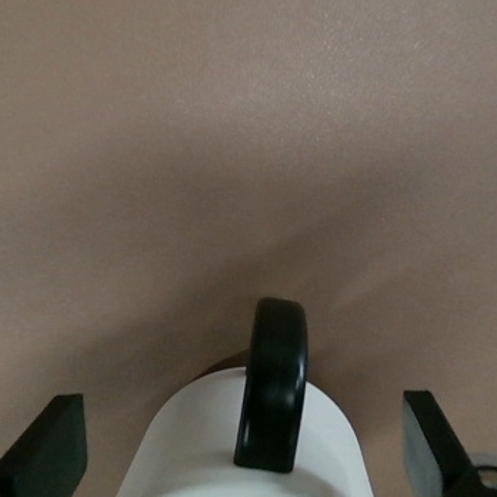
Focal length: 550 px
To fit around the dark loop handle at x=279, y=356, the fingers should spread 1.6 centimeters.
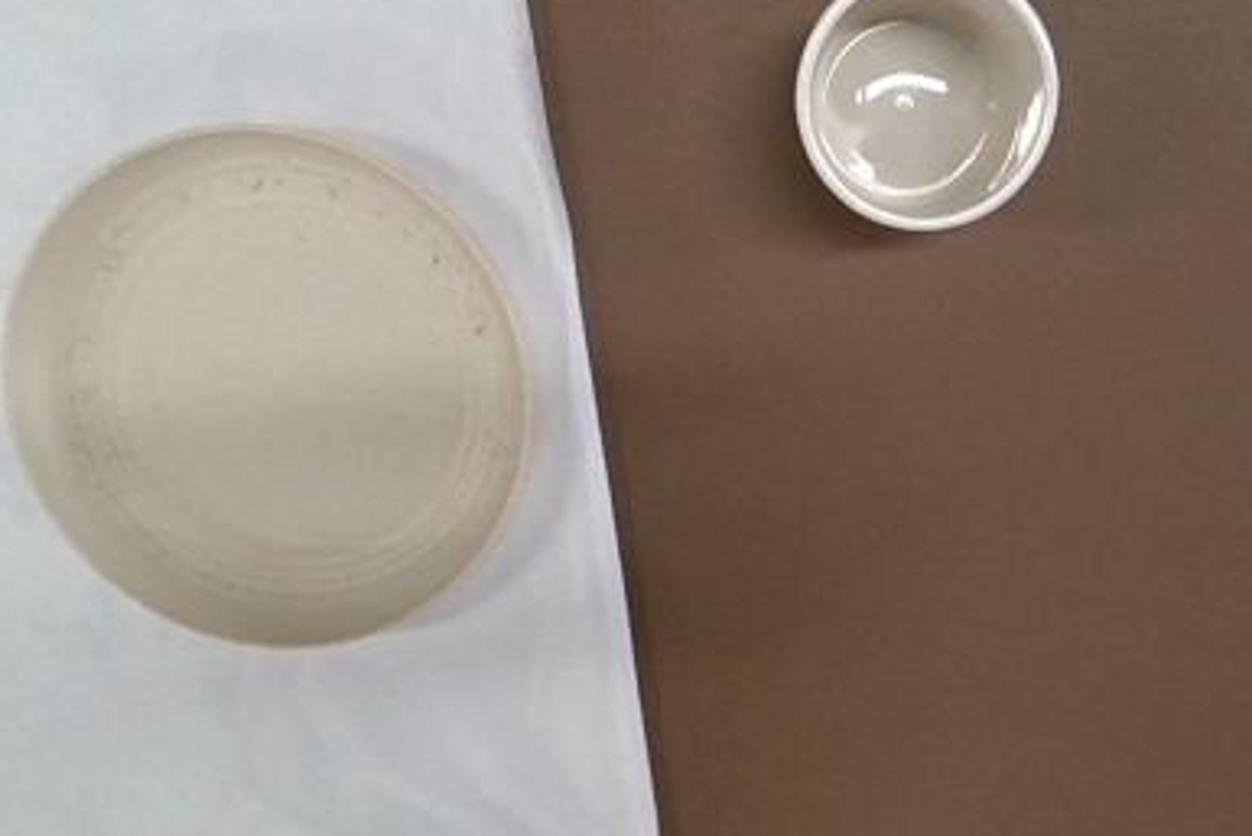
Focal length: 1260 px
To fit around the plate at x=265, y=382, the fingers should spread 22.7 centimeters.
